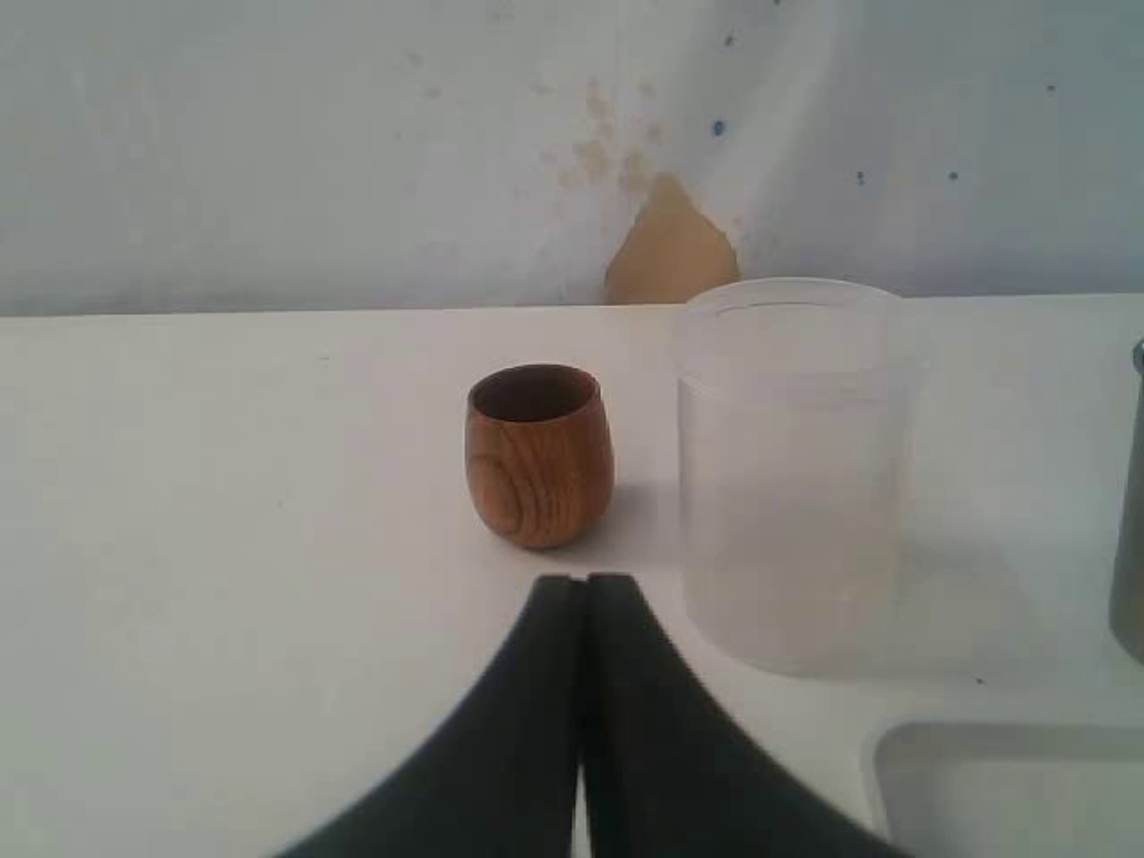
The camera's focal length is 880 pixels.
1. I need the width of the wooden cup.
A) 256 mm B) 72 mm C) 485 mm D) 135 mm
B
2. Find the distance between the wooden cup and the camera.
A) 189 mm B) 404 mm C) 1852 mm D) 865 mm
B
